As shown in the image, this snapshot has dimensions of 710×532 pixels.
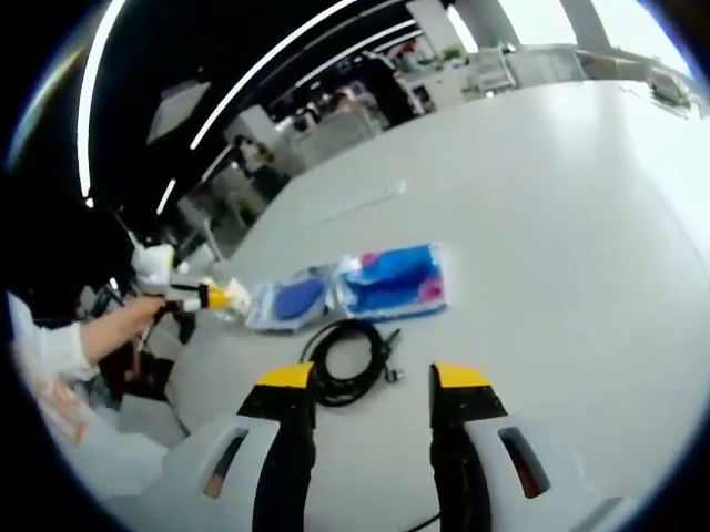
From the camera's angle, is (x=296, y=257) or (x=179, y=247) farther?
(x=179, y=247)

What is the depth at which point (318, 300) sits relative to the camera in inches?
13.80

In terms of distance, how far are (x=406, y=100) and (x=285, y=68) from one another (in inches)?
88.25

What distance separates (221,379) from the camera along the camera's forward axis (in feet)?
1.135

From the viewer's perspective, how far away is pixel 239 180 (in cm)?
390.0

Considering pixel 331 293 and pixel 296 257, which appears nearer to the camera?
pixel 331 293

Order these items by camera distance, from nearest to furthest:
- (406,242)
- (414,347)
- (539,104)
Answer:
1. (414,347)
2. (406,242)
3. (539,104)

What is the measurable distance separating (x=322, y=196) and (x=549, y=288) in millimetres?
653

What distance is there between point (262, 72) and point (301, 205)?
12.823ft

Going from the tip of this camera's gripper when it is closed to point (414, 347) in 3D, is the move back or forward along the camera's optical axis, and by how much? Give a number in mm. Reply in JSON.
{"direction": "forward", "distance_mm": 97}

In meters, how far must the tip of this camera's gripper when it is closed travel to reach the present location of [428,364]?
0.100

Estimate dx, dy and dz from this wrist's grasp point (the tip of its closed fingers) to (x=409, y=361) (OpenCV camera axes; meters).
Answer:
(0.030, 0.047, 0.088)

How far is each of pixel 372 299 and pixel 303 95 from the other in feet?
12.158

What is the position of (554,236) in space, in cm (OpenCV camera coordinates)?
(21.8, -2.6, 21.2)

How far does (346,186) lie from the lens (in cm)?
64.9

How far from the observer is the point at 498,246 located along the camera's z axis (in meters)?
0.251

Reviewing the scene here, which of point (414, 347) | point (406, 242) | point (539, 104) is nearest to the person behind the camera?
point (414, 347)

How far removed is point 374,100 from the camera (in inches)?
94.93

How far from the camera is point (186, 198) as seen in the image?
3691 mm

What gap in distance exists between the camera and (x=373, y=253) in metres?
0.347

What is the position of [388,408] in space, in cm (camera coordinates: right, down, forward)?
(1.9, 14.1, 19.0)

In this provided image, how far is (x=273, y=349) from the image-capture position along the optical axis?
1.089 ft

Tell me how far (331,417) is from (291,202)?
82.4 cm

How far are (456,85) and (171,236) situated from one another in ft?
18.091

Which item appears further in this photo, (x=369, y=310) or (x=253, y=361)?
(x=253, y=361)

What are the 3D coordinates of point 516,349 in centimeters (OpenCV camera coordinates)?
(13.0, 8.0, 16.6)

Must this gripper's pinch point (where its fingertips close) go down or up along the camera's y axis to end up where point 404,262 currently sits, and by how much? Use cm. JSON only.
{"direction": "up", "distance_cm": 5.1}
